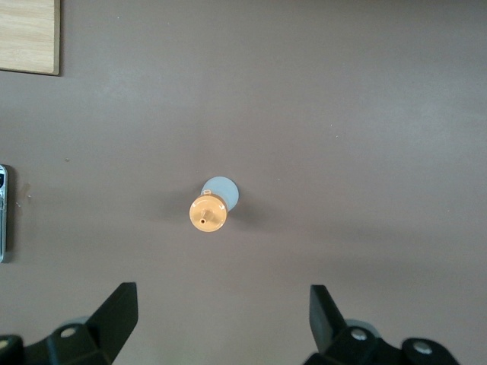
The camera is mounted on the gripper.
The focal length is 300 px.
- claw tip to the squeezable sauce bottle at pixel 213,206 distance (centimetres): 25.4
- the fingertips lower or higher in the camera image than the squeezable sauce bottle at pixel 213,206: lower
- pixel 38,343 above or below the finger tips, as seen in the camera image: below
